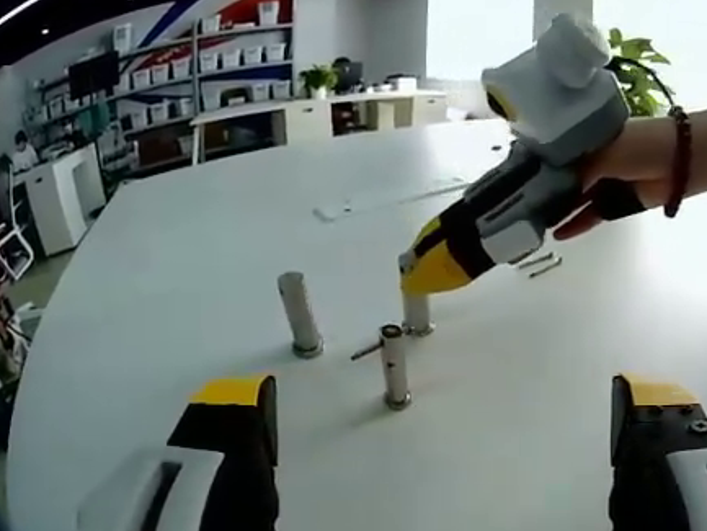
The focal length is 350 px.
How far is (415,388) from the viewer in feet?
0.744

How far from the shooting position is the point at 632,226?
380mm

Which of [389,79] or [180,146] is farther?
[180,146]

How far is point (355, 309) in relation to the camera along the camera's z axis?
310 millimetres

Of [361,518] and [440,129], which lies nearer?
[361,518]

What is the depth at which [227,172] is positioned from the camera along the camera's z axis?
2.599 ft

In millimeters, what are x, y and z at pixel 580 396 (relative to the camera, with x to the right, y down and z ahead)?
(148, 96, 188)

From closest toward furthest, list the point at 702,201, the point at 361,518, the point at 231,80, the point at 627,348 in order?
the point at 361,518
the point at 627,348
the point at 702,201
the point at 231,80

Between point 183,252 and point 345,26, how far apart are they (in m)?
5.498

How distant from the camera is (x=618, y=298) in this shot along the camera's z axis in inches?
10.33

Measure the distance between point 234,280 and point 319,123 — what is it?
2.642 metres

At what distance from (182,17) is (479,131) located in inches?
206.62

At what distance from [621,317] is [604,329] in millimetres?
27

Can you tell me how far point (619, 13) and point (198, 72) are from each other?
501.7 cm

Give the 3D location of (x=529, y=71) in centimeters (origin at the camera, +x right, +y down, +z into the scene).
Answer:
(9.0, -10.5, 14.6)

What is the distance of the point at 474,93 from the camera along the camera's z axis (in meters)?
3.301

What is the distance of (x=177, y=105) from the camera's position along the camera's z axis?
415.4 centimetres

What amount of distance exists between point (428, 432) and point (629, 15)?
9.656 ft

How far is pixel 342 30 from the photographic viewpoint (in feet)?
14.895

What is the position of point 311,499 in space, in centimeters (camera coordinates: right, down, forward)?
(-3.3, 13.2, 16.4)

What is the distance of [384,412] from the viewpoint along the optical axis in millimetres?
213

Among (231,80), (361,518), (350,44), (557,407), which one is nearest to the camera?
(361,518)
